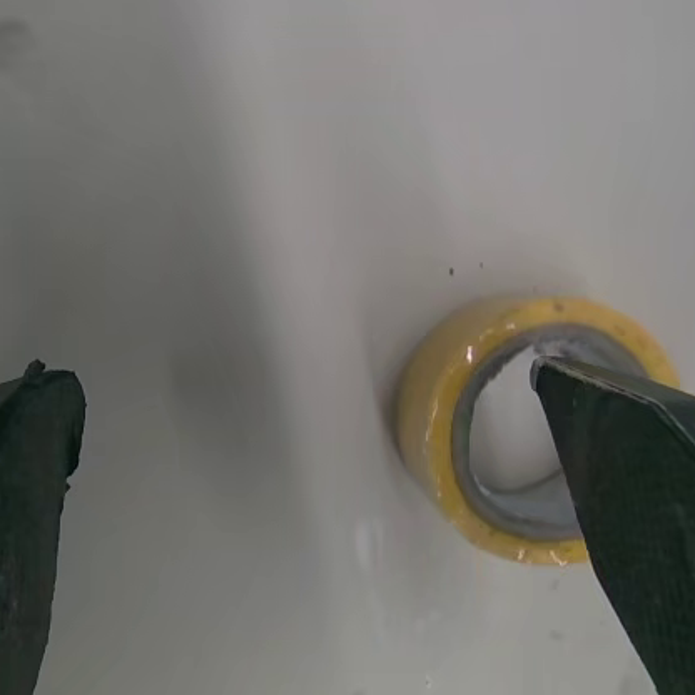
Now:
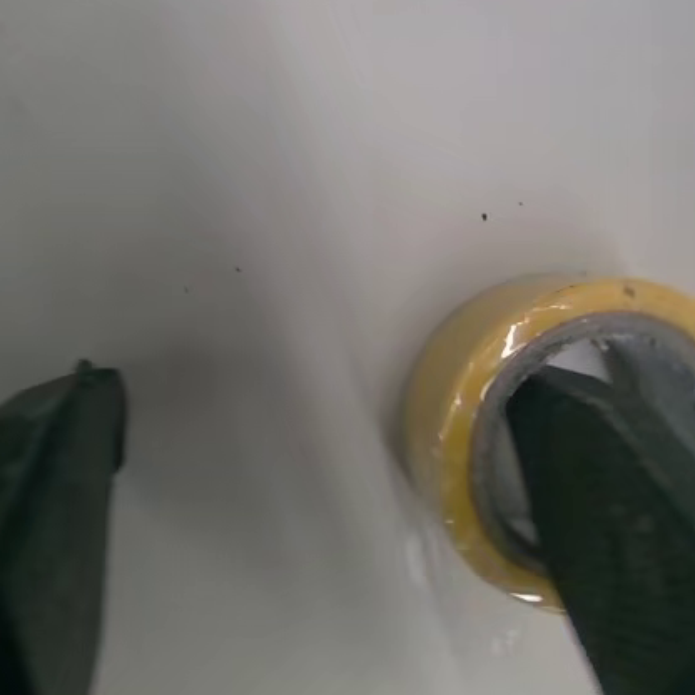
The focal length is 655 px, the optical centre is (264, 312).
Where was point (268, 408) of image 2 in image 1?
[258, 394]
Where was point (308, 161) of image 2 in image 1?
[316, 196]
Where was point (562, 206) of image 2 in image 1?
[517, 259]
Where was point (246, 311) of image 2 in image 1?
[251, 312]
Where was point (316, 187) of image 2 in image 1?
[320, 219]
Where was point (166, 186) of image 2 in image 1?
[199, 202]
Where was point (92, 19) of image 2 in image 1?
[159, 61]
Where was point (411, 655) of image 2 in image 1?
[351, 617]
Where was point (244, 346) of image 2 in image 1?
[246, 340]
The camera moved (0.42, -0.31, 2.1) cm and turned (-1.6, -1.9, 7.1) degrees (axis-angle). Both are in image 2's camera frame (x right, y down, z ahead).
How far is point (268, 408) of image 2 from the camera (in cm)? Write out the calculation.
In image 1: (258, 394)
Lens distortion: small
Corrected for the turn = (258, 394) rotated by (1.6, 1.9, -7.1) degrees = (289, 374)
Disparity in y = 374 - 408 = -34 px
Pixels from centre = 374 - 312 = 62 px
Depth = (focal length * move down - pixels from centre * move ahead) / disparity = (655 * (-0.31) - 62 * 2.1) / (-34) = (-203.05 - 130.2) / (-34) = -333.25 / (-34) = 9.8 cm
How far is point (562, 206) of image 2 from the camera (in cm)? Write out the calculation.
In image 1: (517, 259)
Lens distortion: small
Corrected for the turn = (517, 259) rotated by (1.6, 1.9, -7.1) degrees = (533, 207)
Disparity in x = 533 - 562 = -29 px
Pixels from centre = 533 - 264 = 269 px
Depth = (focal length * move right - pixels from centre * move ahead) / disparity = (655 * 0.42 - 269 * 2.1) / (-29) = (275.1 - 564.9) / (-29) = -289.8 / (-29) = 10.0 cm
